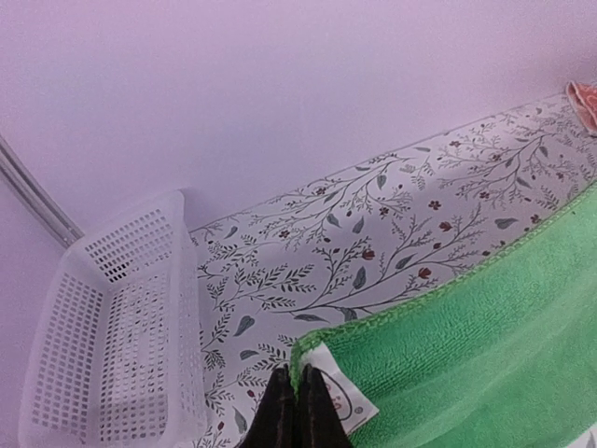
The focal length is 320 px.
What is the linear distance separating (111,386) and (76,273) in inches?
7.85

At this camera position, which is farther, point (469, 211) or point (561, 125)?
point (561, 125)

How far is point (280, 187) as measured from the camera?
505 mm

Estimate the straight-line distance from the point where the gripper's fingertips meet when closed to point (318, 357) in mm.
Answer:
11

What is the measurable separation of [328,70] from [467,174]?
0.814ft

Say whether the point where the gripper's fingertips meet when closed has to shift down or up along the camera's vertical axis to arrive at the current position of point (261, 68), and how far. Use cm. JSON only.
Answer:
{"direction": "up", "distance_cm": 24.6}

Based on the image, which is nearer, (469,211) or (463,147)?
(469,211)

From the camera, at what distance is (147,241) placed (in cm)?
45.7

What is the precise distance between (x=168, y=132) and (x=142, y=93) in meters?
0.066

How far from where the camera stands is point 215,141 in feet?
1.411

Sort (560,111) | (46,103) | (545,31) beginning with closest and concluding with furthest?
(46,103) < (545,31) < (560,111)

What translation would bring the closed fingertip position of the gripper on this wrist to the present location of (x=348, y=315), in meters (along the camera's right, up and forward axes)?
(0.058, -0.054, 0.243)

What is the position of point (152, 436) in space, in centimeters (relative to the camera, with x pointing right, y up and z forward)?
(-16.7, -25.2, 28.6)

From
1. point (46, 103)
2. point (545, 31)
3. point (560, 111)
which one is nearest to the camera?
point (46, 103)

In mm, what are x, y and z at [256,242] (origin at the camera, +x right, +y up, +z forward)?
(-58, -33, 459)

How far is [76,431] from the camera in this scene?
28.1 centimetres

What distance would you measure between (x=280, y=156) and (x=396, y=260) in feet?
0.749

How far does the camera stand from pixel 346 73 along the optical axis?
15.82 inches

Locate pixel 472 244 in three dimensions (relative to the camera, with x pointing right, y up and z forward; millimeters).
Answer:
(212, -29, 342)

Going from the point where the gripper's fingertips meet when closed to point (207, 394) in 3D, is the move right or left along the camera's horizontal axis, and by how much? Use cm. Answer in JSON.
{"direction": "left", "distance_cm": 10.1}

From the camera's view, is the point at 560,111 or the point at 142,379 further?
the point at 560,111

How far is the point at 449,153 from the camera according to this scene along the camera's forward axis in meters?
0.458

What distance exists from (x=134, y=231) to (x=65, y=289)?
6.01 inches

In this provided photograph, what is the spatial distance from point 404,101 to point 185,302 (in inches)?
16.23

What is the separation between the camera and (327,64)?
389 millimetres

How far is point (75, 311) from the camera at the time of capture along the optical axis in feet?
1.307

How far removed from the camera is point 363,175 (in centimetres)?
48.6
